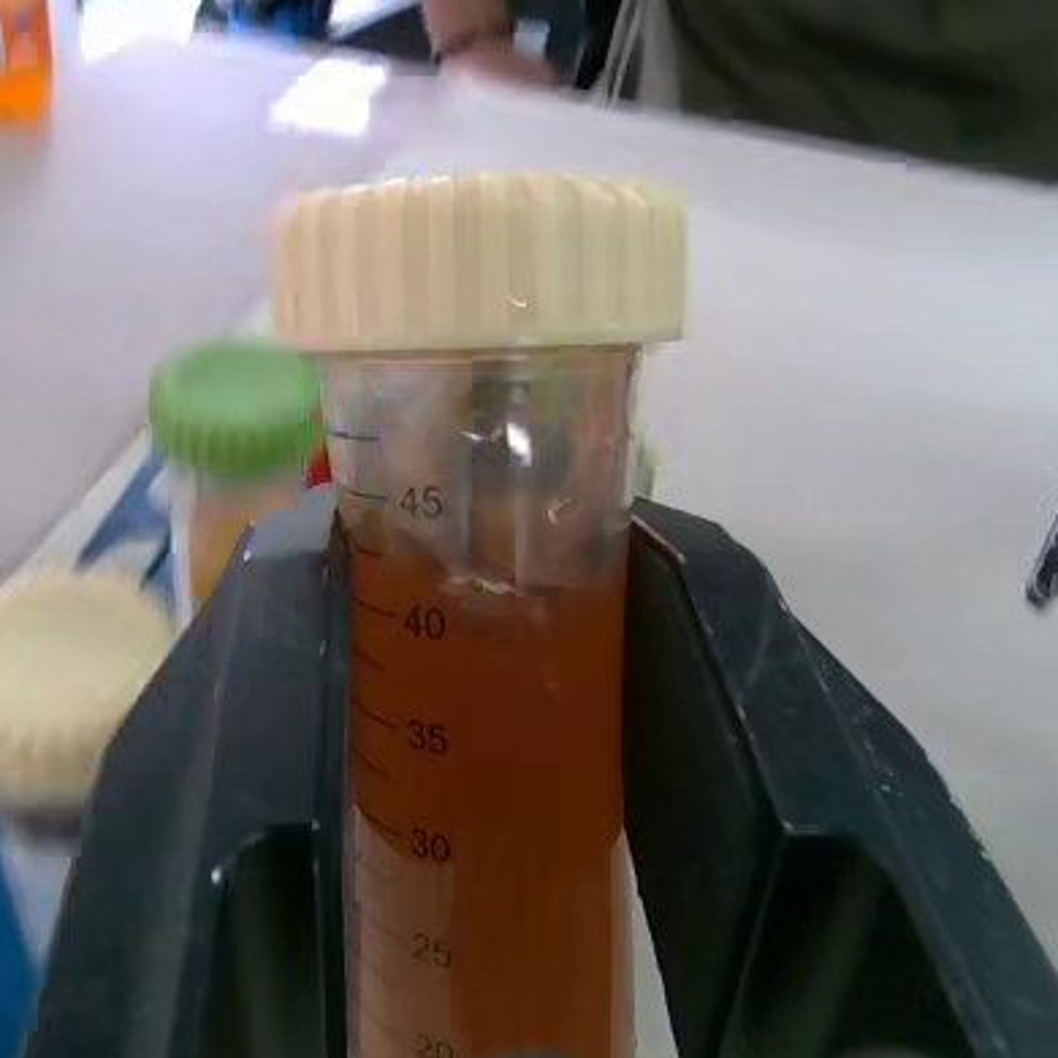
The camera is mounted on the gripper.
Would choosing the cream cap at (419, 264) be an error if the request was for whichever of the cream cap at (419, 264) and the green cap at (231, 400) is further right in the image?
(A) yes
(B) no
(B)
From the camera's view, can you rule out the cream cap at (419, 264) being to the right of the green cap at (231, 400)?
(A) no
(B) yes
(A)
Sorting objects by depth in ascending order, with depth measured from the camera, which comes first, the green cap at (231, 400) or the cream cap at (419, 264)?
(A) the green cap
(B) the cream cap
(B)
